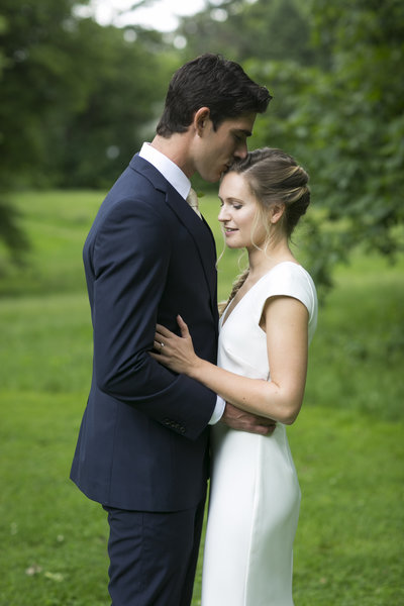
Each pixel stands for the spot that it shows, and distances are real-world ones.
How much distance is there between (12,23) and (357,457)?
48.7 feet

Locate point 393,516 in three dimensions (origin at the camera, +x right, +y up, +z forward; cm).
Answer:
(139, -155, 518)

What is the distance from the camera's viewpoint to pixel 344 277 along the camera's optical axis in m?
19.2

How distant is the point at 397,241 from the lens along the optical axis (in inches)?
371

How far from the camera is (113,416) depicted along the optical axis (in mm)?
2350

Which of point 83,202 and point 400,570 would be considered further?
point 83,202

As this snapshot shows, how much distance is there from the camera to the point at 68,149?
46.4 metres

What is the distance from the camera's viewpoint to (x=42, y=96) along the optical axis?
61.2 feet

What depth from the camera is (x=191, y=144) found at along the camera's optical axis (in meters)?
2.36

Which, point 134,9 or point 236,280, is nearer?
point 236,280

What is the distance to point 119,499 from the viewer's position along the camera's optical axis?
2.32 meters

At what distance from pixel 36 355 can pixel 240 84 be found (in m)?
8.53

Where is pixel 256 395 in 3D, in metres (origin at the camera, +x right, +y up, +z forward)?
(0.18, -0.30, 2.34)

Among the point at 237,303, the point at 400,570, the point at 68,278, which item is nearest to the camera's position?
the point at 237,303

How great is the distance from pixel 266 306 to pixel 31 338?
963 cm

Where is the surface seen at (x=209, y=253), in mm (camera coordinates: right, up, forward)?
(26, 169, 2402)

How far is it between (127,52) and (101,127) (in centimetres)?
1129

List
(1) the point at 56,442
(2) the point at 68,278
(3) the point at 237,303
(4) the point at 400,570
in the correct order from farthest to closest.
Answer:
1. (2) the point at 68,278
2. (1) the point at 56,442
3. (4) the point at 400,570
4. (3) the point at 237,303

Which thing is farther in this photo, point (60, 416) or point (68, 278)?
point (68, 278)

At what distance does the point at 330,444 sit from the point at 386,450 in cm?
51

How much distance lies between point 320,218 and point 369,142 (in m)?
1.27

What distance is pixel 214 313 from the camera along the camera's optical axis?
252 cm

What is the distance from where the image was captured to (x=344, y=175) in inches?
304
